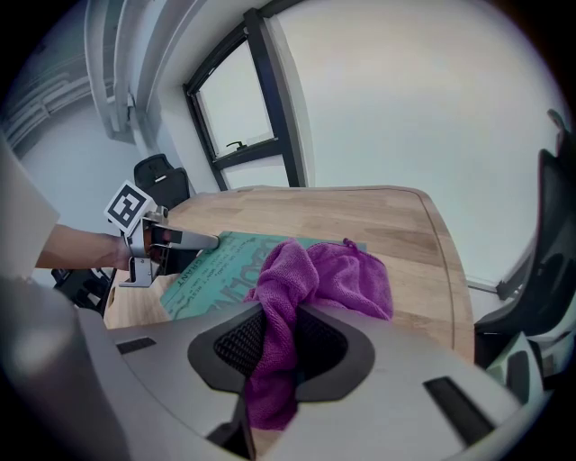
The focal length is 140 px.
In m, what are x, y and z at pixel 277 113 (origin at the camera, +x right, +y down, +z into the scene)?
(-0.046, -0.632, 0.557)

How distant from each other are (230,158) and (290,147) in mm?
612

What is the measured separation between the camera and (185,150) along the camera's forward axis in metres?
0.91

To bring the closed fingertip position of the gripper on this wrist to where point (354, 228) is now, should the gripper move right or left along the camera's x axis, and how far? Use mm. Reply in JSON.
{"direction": "right", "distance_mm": 129}

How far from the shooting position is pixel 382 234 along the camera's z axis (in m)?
0.20

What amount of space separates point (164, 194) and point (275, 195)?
101.5 cm

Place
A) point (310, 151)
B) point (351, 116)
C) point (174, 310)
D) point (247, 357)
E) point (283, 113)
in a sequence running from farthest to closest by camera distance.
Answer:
point (310, 151)
point (283, 113)
point (351, 116)
point (174, 310)
point (247, 357)

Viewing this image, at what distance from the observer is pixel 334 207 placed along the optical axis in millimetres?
300

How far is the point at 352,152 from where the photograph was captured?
1.952 ft

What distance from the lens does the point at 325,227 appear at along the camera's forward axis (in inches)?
9.94

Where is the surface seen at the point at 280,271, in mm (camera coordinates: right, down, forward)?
(-5, 26, 99)

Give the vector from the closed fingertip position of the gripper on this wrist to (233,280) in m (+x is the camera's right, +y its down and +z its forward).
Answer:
(-0.058, 0.001, 0.050)

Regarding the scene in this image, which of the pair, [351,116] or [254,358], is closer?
[254,358]

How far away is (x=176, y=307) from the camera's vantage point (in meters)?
0.14

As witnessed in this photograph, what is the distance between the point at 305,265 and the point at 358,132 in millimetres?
743

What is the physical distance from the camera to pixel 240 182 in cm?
115.0

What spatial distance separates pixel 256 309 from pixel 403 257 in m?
0.20

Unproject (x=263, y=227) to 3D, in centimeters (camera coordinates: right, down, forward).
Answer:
(-5.3, -2.1, 30.6)

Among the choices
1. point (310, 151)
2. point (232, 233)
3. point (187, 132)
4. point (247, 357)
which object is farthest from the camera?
point (187, 132)

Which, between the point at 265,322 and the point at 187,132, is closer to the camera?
the point at 265,322

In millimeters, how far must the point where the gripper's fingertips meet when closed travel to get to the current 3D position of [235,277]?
78

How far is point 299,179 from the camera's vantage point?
774 millimetres

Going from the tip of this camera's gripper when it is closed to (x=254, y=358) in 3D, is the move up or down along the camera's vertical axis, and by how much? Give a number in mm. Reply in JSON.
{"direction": "down", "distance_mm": 33}

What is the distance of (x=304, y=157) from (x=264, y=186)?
0.39m

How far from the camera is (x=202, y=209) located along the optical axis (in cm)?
57.4

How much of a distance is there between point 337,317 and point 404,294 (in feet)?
0.39

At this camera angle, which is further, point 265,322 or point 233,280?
point 233,280
